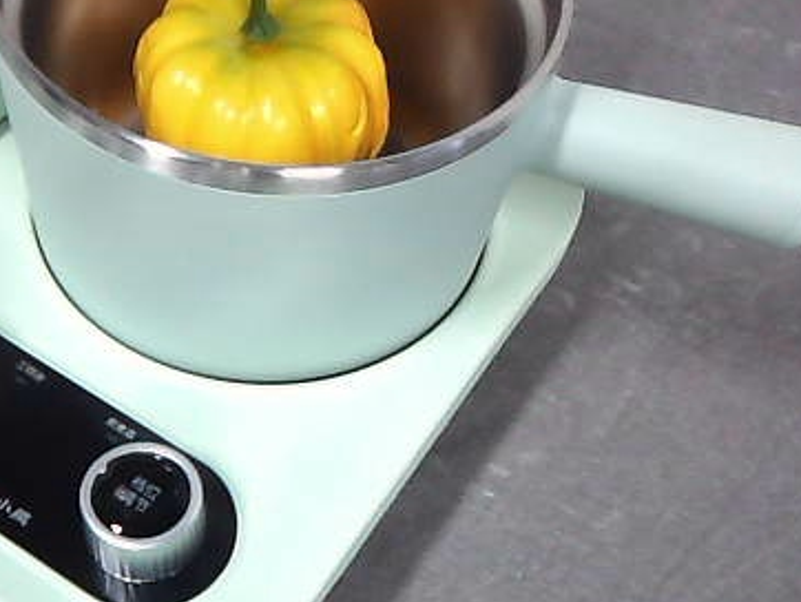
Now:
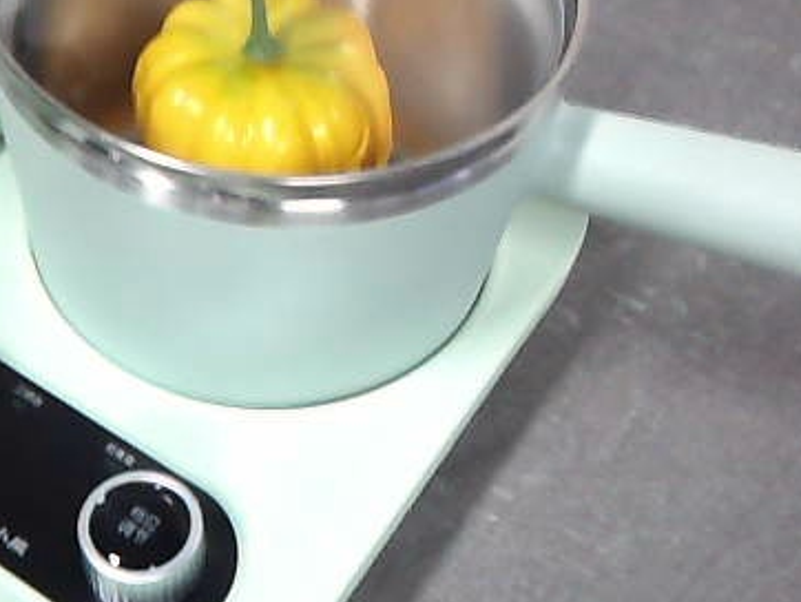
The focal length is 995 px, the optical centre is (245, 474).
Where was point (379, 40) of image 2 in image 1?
[375, 20]
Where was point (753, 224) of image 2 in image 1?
[743, 198]
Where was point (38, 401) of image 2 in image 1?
[40, 376]
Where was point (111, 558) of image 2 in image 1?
[113, 528]
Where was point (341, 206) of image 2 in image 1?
[337, 177]
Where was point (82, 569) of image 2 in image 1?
[84, 539]
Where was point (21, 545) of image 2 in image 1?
[23, 516]
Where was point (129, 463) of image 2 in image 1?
[130, 436]
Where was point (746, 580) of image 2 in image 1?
[739, 555]
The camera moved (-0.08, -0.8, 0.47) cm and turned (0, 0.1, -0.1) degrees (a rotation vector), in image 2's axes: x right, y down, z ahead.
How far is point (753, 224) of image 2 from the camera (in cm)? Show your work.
In image 1: (743, 198)
Lens distortion: small
Without the rotation = (743, 198) rotated by (0, -0.1, 0.1) degrees = (741, 199)
Parallax in y = 199 − 224 = -25 px
Pixels from centre = 199 − 474 = -275 px
Depth = (focal length × move down − pixels from centre × move ahead) / parallax = (995 × (-0.8) − (-275) × 0.47) / (-25) = (-796 − (-129.25)) / (-25) = -666.75 / (-25) = 26.7 cm
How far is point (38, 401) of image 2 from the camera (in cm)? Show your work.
In image 1: (40, 376)
Lens distortion: small
Without the rotation = (40, 376) rotated by (0, -0.1, 0.1) degrees = (38, 376)
Parallax in y = 376 − 401 = -25 px
Pixels from centre = 376 − 474 = -98 px
Depth = (focal length × move down − pixels from centre × move ahead) / parallax = (995 × (-0.8) − (-98) × 0.47) / (-25) = (-796 − (-46.06)) / (-25) = -749.94 / (-25) = 30.0 cm
